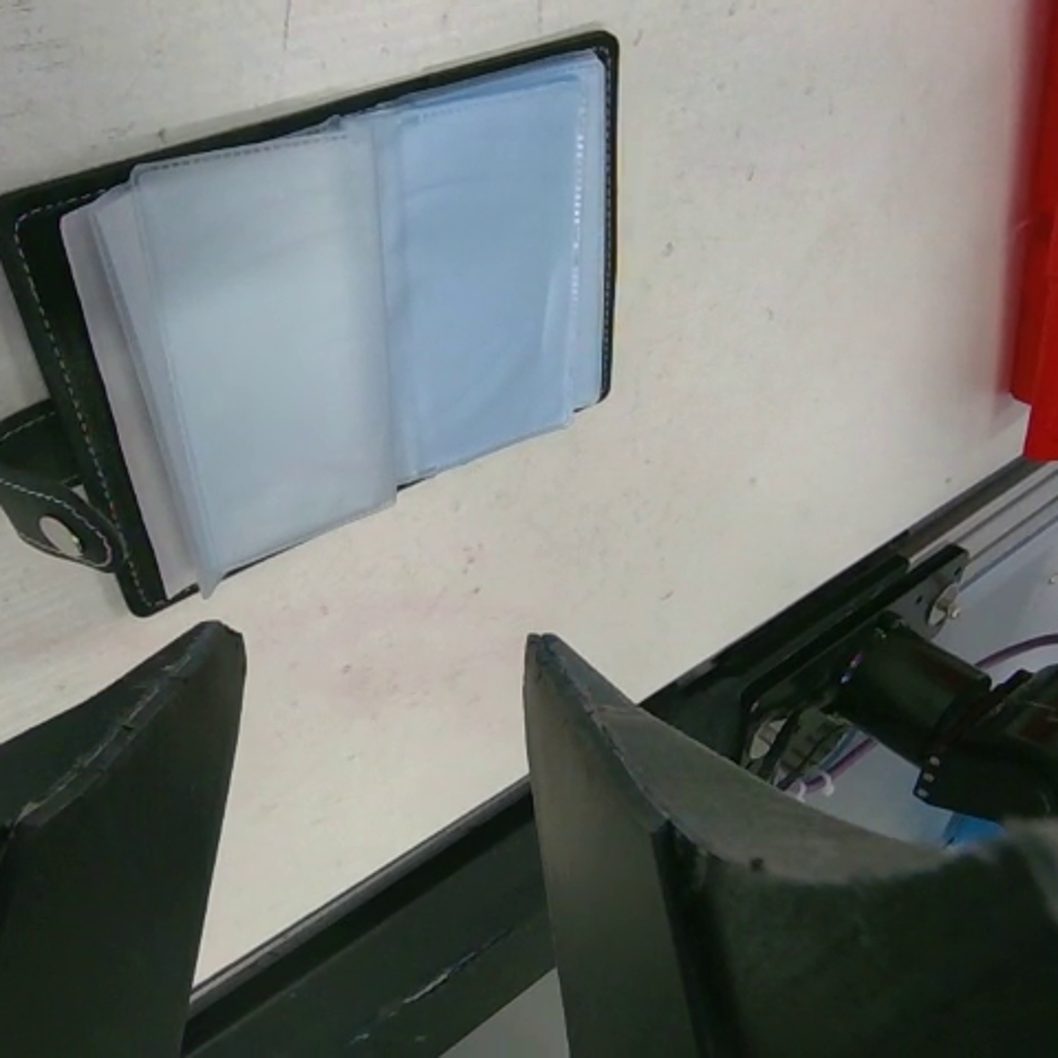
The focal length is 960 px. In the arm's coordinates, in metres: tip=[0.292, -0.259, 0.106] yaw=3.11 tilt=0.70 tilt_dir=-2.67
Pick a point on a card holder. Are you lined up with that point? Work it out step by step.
Card holder: pixel (186, 461)
Where the gripper would land if lowered vertically: (161, 450)
Error right in the picture ≈ 0.005 m
Error up in the picture ≈ -0.005 m
Picture right, in the arm's axes = (cos(yaw), sin(yaw)) = (cos(3.11), sin(3.11)) = (-1.000, 0.032)
Picture up, in the arm's axes = (-sin(yaw), cos(yaw)) = (-0.032, -1.000)
Move = error right × picture right + error up × picture up = 0.005 × (-1.000, 0.032) + (-0.005) × (-0.032, -1.000) = (-0.005, 0.005) m
Goal = tip + move = (0.292, -0.259) + (-0.005, 0.005) = (0.287, -0.254) m
Length of the move = √((-0.005)² + 0.005²) = 0.007 m
Lined up (within 0.02 m)? 0.007 < 0.02, so yes
